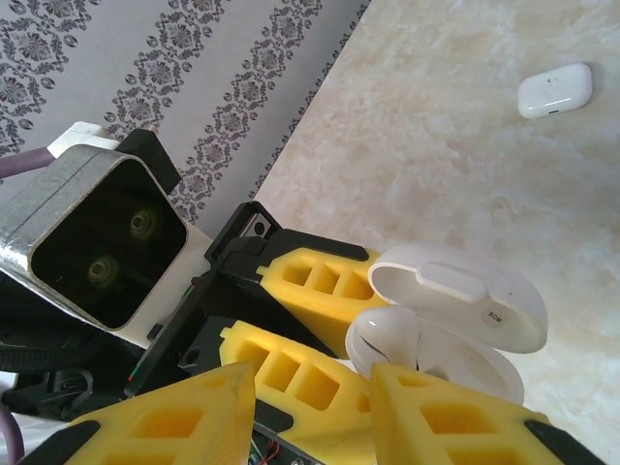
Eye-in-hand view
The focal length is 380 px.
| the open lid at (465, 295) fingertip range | 4.2 centimetres |
